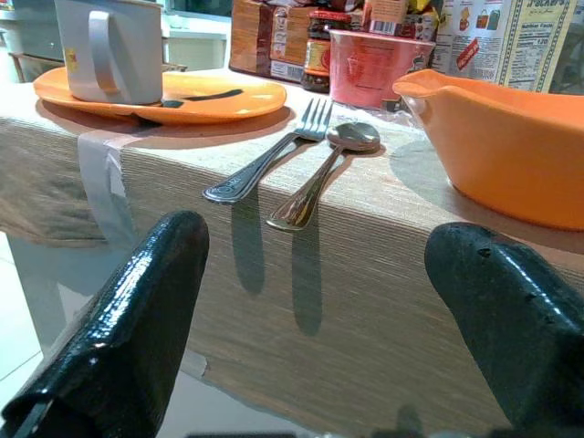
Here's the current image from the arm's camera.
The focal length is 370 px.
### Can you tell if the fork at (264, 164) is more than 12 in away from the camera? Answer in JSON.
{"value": false}

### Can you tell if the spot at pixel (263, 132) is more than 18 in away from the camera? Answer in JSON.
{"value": false}

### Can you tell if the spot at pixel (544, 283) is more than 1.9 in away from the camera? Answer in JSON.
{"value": true}

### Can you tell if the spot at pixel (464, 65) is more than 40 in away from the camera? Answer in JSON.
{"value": false}

